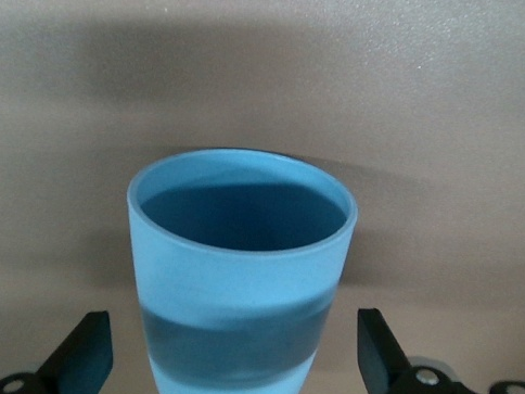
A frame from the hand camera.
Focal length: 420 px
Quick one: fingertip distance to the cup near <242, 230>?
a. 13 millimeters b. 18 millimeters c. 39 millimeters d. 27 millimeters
c
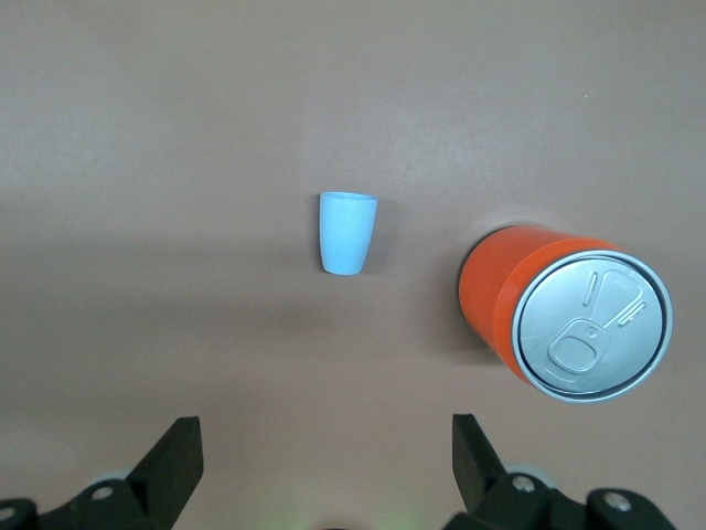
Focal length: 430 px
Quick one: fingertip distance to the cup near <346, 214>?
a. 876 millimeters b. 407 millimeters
b
